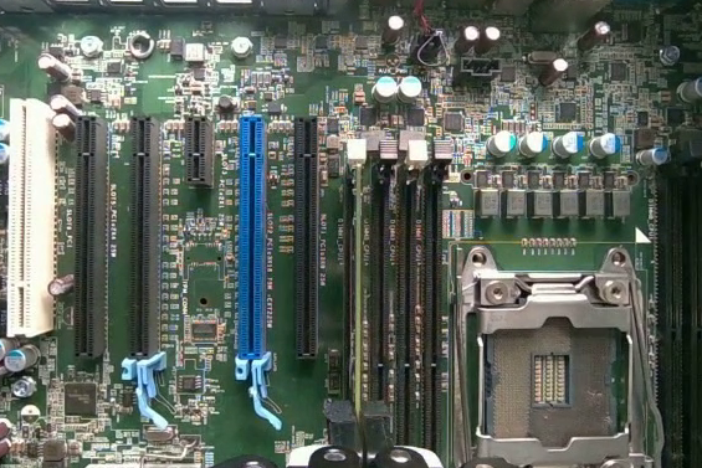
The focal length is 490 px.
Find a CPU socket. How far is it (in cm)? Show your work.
Location: (552, 373)
Edge pixels: (479, 385), (647, 366)
Span in the image = √((647 - 479)² + (385 - 366)²) = 169 px
True span ≈ 6.8 cm
Distance = focal length · true span / span in the image = 490 · 6.8 / 169 = 19.7 cm
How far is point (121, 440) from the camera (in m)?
0.19
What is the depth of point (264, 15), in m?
0.19
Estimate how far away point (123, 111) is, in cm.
19.2
